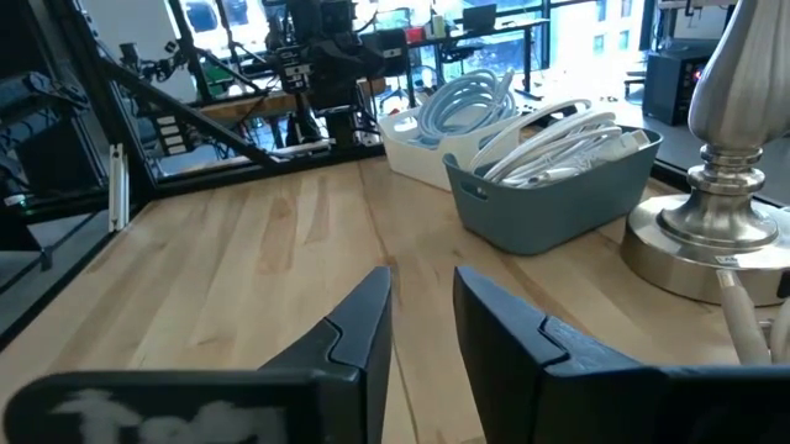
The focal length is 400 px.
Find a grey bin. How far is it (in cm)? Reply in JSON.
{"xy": [525, 220], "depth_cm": 36.0}
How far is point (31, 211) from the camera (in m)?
0.69
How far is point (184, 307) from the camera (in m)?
0.40
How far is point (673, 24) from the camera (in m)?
3.35
